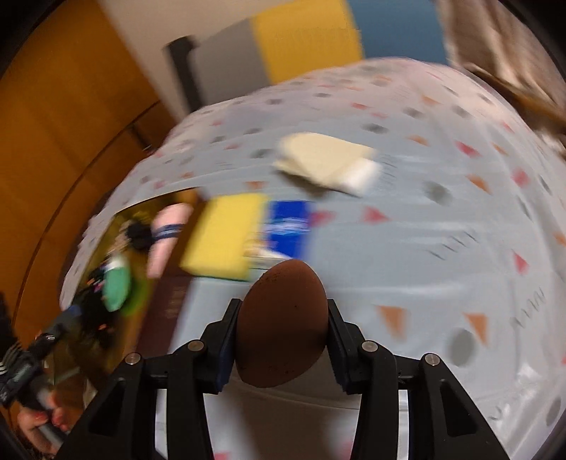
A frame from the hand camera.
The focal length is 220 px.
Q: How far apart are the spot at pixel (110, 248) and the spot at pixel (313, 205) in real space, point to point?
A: 39.9 centimeters
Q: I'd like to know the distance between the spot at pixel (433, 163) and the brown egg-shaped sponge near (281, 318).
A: 27.6 centimeters
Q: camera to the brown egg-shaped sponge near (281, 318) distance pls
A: 9.1 centimeters
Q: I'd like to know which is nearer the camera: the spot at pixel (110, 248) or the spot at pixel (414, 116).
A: the spot at pixel (414, 116)
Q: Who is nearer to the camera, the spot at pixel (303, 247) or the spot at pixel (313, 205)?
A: the spot at pixel (303, 247)
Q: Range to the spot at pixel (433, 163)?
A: 22.0 centimeters
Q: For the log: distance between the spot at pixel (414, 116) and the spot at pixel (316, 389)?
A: 42.5 centimeters
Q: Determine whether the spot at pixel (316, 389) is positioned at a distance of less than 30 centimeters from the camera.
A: yes
